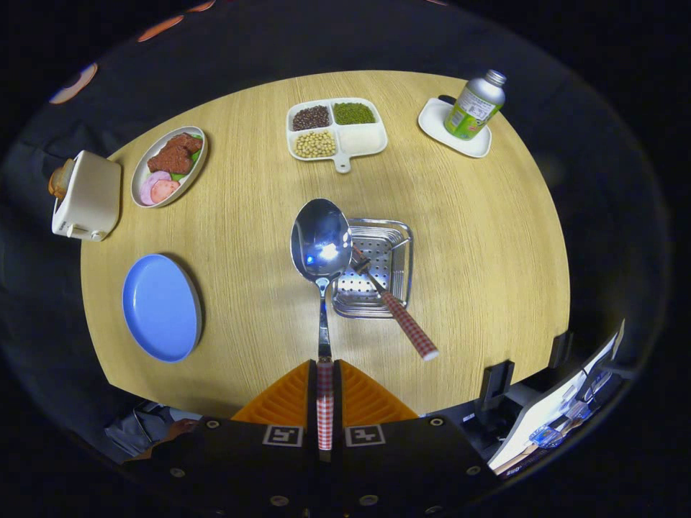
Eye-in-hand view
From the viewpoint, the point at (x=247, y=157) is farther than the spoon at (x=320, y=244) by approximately 0.190 m.
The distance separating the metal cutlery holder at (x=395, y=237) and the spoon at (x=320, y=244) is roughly 0.180 m.
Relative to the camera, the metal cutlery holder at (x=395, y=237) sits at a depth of 0.302 m.
